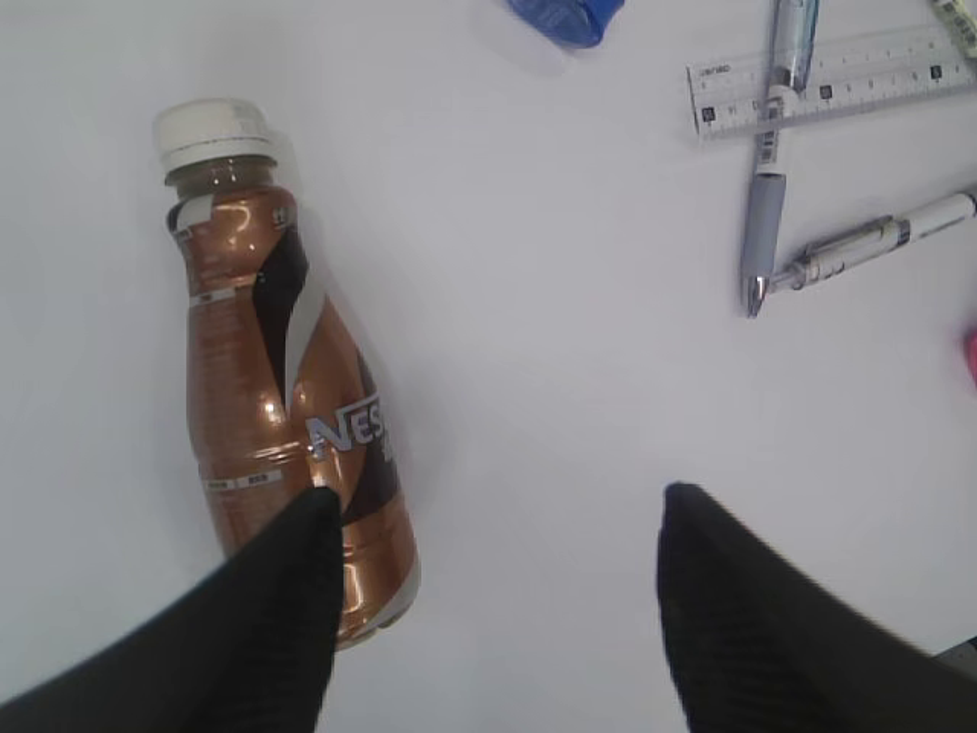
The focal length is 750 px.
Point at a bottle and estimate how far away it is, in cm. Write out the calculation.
Position in the image: (283, 403)
Endpoints: (188, 395), (357, 350)
Size in pixels = √((357 − 188)² + (395 − 350)²) = 175 px
Actual size ≈ 5.0 cm
Depth = focal length × actual size / size in pixels = 750 × 5.0 / 175 = 21.4 cm
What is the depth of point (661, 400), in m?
0.296
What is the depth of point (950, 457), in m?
0.326
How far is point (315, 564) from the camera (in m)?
0.101
